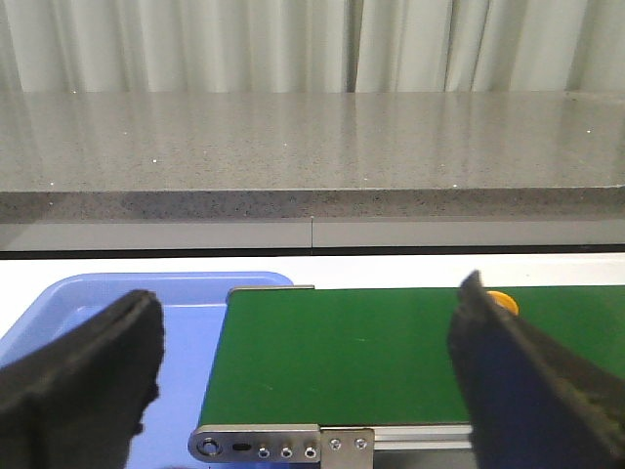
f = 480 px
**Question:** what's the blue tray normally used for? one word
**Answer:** holding

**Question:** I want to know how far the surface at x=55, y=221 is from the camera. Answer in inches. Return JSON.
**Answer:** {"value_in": 23.9}

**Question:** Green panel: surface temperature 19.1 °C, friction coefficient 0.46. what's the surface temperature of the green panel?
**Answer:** The green panel's surface temperature is 19.1 °C.

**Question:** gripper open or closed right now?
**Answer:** open, fingers wide apart

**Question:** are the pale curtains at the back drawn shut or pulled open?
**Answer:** drawn shut

